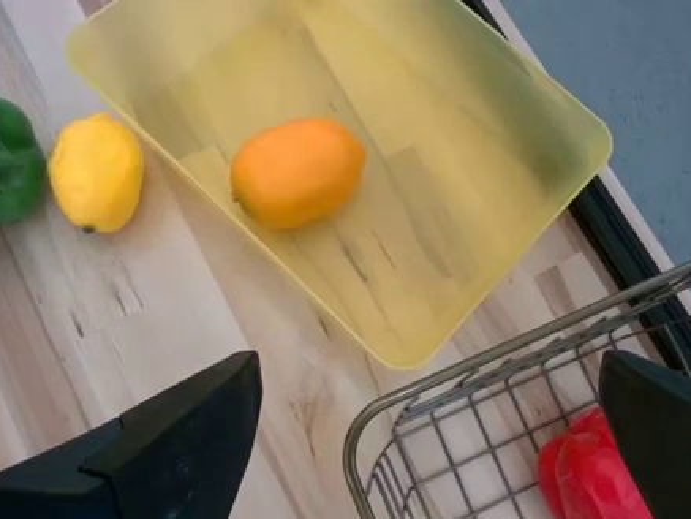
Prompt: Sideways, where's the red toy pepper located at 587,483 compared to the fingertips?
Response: 8.6cm right

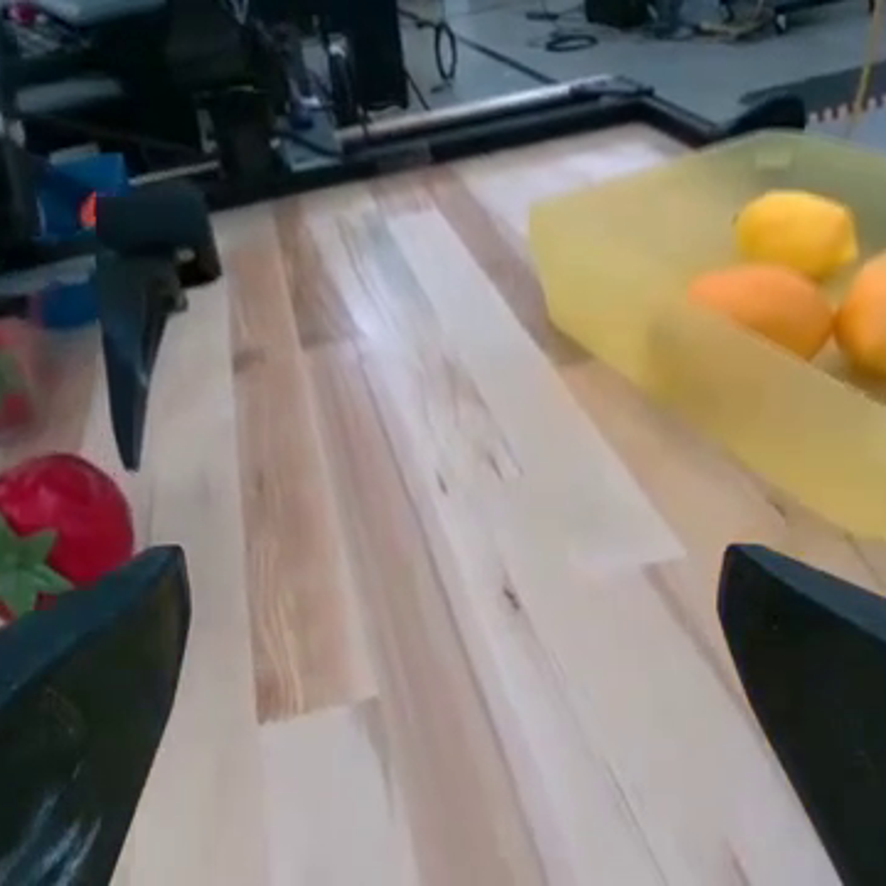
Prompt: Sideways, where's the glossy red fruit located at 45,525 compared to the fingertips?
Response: 13.7cm left

